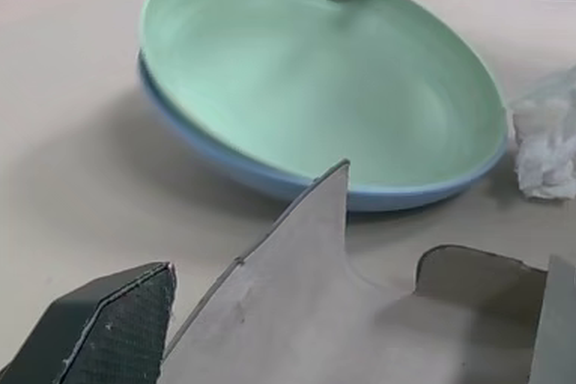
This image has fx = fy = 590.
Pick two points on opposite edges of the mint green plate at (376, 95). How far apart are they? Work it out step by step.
Physical size: about 18.0 cm
Opposite edges: (144, 6), (506, 146)
Size in pixels = sqrt((506 - 144)^2 + (146 - 6)^2) = 388 px
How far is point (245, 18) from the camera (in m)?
0.315
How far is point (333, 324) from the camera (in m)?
0.206
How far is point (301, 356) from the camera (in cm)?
19.3
